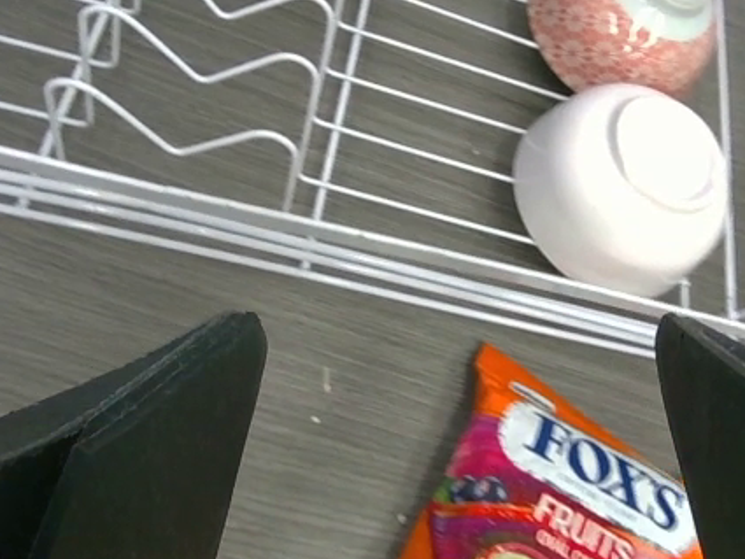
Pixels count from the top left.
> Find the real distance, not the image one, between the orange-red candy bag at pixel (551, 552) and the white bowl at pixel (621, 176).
0.157 m
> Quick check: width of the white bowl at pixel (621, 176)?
0.099 m
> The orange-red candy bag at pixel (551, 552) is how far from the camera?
0.267 m
